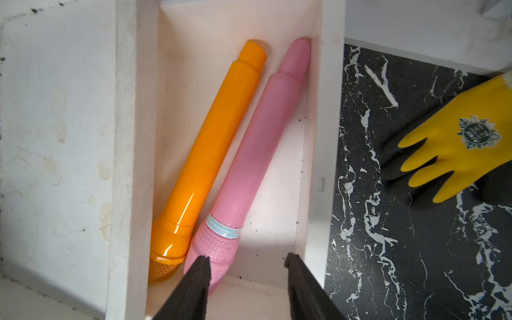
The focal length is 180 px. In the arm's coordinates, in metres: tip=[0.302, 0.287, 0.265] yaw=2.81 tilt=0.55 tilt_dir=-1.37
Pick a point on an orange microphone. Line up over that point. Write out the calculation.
Orange microphone: at (210, 143)
Going straight down, the gripper lands at: (276, 216)
Offset right in the picture ~ -0.057 m
Offset up in the picture ~ 0.067 m
Picture right, in the arm's axes = (cos(yaw), sin(yaw)) = (cos(2.81), sin(2.81)) = (-0.946, 0.326)
Picture up, in the arm's axes = (-sin(yaw), cos(yaw)) = (-0.326, -0.946)
Move = offset right * picture right + offset up * picture up = -0.057 * (-0.946, 0.326) + 0.067 * (-0.326, -0.946) = (0.032, -0.082) m
Goal = tip + move = (0.302, 0.287) + (0.032, -0.082) = (0.334, 0.205) m
Distance to move = sqrt(0.032**2 + (-0.082)**2) = 0.088 m
Lined up before moving (within 0.02 m)? 0.088 >= 0.02, so no
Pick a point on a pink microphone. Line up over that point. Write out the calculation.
Pink microphone: at (249, 155)
Going straight down, the gripper lands at: (276, 216)
Offset right in the picture ~ -0.020 m
Offset up in the picture ~ 0.057 m
Picture right, in the arm's axes = (cos(yaw), sin(yaw)) = (cos(2.81), sin(2.81)) = (-0.946, 0.326)
Picture up, in the arm's axes = (-sin(yaw), cos(yaw)) = (-0.326, -0.946)
Move = offset right * picture right + offset up * picture up = -0.020 * (-0.946, 0.326) + 0.057 * (-0.326, -0.946) = (0.000, -0.060) m
Goal = tip + move = (0.302, 0.287) + (0.000, -0.060) = (0.302, 0.227) m
Distance to move = sqrt(0.000**2 + (-0.060)**2) = 0.060 m
Lined up before moving (within 0.02 m)? 0.060 >= 0.02, so no
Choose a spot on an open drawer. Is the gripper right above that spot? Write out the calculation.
Open drawer: at (322, 138)
Going straight down, the gripper lands at: (276, 216)
Offset right in the picture ~ 0.038 m
Offset up in the picture ~ 0.065 m
Picture right, in the arm's axes = (cos(yaw), sin(yaw)) = (cos(2.81), sin(2.81)) = (-0.946, 0.326)
Picture up, in the arm's axes = (-sin(yaw), cos(yaw)) = (-0.326, -0.946)
Move = offset right * picture right + offset up * picture up = 0.038 * (-0.946, 0.326) + 0.065 * (-0.326, -0.946) = (-0.057, -0.049) m
Goal = tip + move = (0.302, 0.287) + (-0.057, -0.049) = (0.245, 0.238) m
Distance to move = sqrt((-0.057)**2 + (-0.049)**2) = 0.075 m
Lined up (within 0.02 m)? 0.075 >= 0.02, so no
